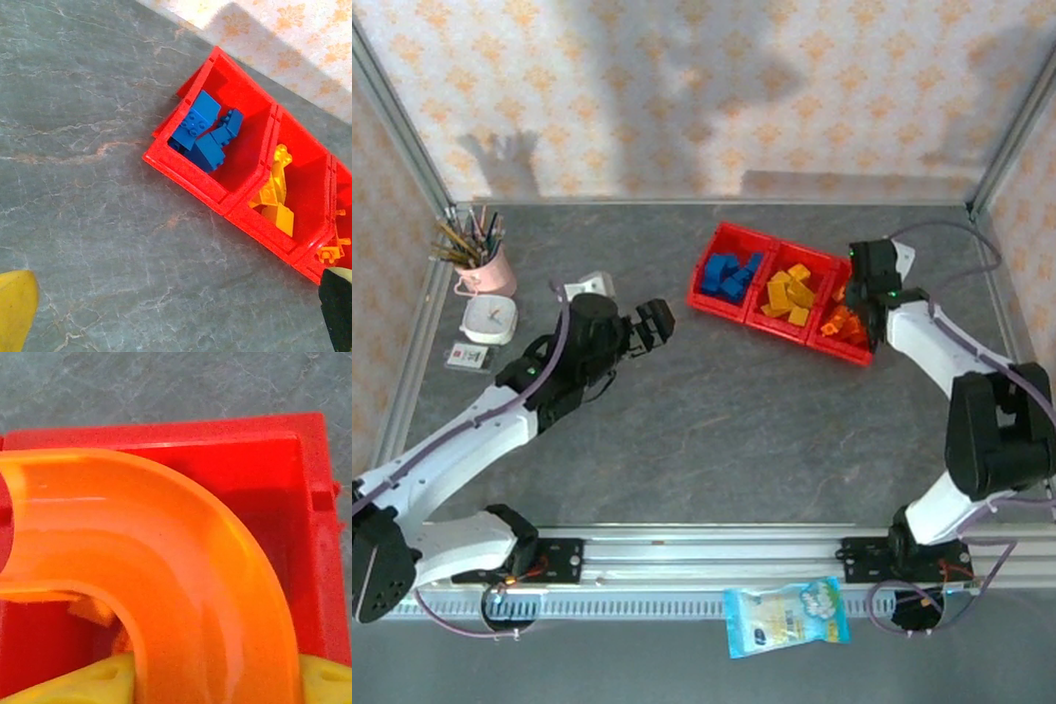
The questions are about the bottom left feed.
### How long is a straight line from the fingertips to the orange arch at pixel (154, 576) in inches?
Around 1.1 inches to the orange arch at pixel (154, 576).

